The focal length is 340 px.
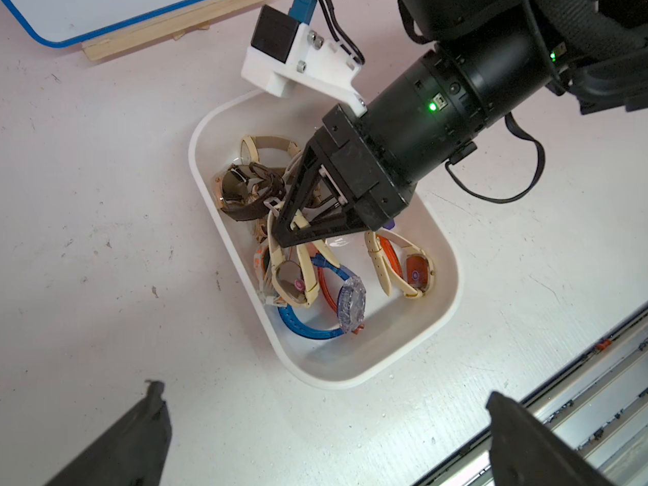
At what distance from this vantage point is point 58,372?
289 millimetres

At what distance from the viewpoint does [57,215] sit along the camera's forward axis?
1.066 ft

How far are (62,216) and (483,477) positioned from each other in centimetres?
43.4

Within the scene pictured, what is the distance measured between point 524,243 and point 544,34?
23.7 centimetres

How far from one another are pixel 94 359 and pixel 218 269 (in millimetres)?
120

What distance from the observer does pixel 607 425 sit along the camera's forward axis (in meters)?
0.316

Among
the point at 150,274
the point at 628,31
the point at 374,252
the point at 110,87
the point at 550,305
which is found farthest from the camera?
the point at 110,87

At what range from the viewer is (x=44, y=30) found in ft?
1.038

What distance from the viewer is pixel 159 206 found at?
0.335 m

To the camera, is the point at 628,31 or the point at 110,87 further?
the point at 110,87

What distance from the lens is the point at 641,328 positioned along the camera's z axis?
1.123 ft

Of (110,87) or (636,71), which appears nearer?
(636,71)

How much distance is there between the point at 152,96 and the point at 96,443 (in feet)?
1.229

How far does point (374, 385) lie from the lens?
0.308m

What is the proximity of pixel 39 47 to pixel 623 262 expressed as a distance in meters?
0.672

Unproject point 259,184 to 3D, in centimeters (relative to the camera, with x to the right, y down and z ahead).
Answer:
(-5.9, -5.1, 31.3)

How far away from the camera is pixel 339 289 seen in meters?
0.278

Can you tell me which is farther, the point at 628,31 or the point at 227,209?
the point at 227,209

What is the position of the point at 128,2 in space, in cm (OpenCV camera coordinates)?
(-19.7, -22.6, 33.2)

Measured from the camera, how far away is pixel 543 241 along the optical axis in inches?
14.18

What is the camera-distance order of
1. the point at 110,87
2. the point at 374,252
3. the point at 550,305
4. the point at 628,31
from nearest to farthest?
the point at 628,31 → the point at 374,252 → the point at 550,305 → the point at 110,87

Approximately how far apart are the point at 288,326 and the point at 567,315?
27.2 centimetres

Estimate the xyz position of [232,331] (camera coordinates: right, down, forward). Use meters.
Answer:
(-0.082, 0.073, 0.310)
